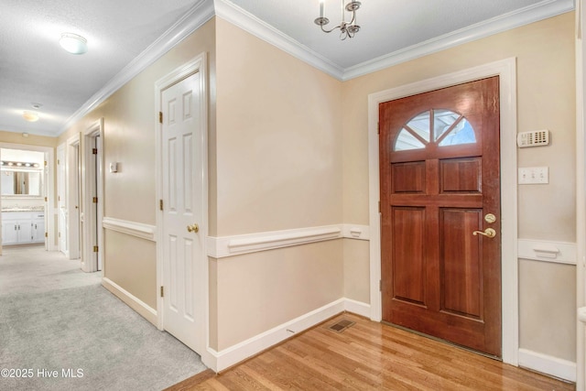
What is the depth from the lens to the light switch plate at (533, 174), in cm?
195.7
